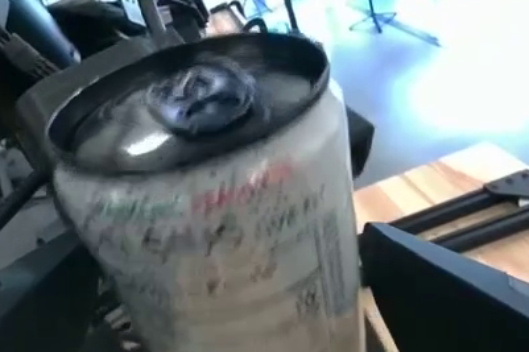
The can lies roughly 4.6 centimeters from the fingertips.
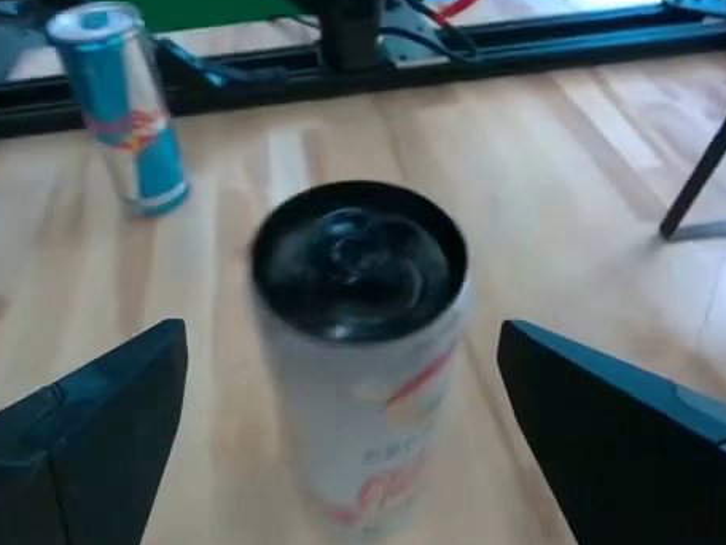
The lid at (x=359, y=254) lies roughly 2.9 centimeters from the fingertips.
